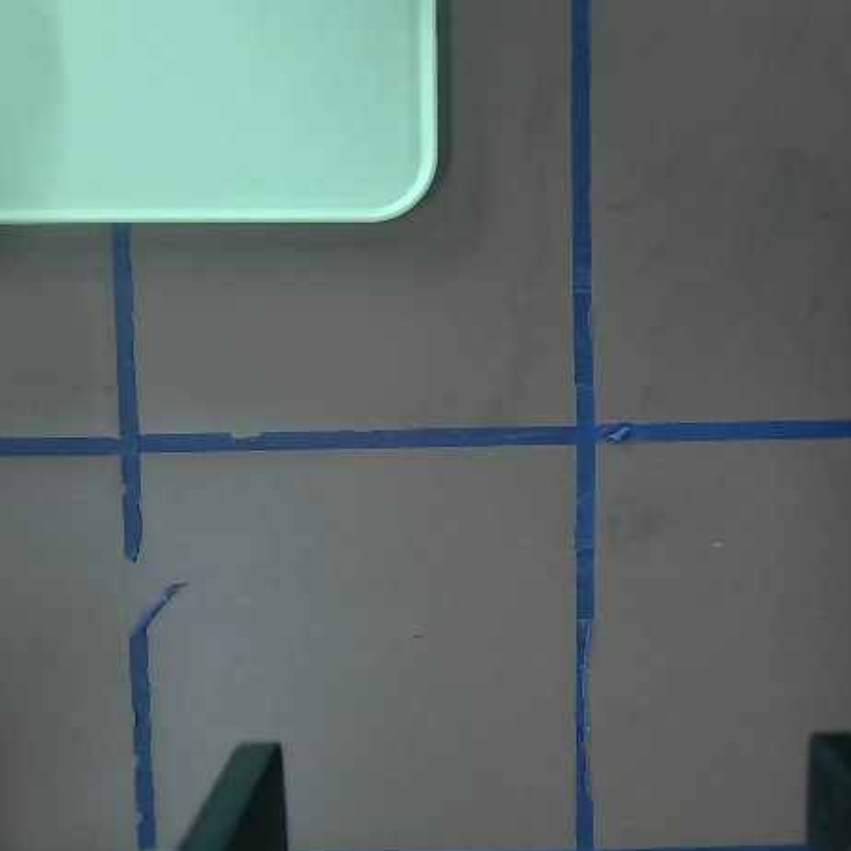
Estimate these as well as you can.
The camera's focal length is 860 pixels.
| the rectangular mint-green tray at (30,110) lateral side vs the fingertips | Left |
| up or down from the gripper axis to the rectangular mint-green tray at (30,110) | Up |
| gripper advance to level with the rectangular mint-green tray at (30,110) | 12 in |
